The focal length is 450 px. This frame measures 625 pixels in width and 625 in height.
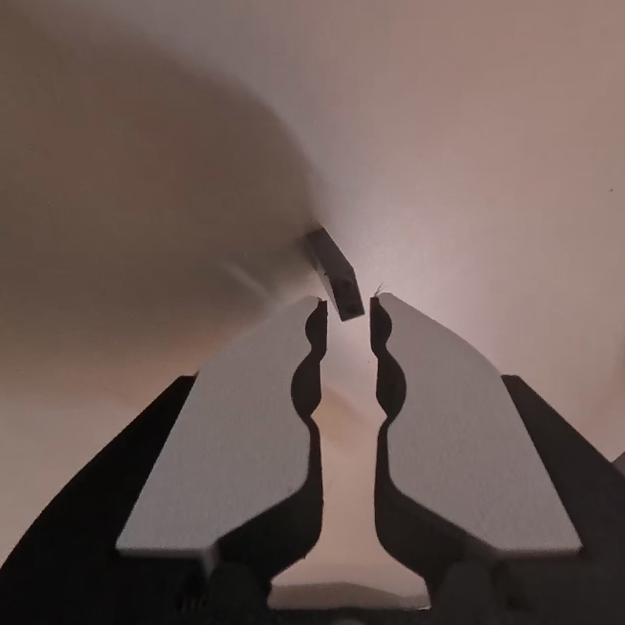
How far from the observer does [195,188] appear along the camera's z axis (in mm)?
166

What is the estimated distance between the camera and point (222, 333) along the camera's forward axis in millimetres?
189

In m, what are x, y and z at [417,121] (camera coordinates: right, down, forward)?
(0.039, -0.069, 0.166)

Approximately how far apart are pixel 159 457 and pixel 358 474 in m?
0.172

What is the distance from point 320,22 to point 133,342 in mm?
133

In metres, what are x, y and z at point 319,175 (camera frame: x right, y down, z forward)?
(0.004, -0.050, 0.169)

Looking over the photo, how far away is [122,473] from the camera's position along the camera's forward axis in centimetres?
7.6

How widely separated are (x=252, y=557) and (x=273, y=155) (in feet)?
0.440

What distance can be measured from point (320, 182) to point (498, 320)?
0.105 meters

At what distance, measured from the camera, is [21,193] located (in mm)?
159

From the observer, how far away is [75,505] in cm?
7.1

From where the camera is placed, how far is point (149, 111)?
154 millimetres

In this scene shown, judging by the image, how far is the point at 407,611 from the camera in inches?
2.00

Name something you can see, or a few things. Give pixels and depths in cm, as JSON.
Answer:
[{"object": "small dark grey lego bar", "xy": [338, 280], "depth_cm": 13.9}]

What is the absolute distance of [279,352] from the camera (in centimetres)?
10.3

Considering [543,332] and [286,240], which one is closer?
[286,240]
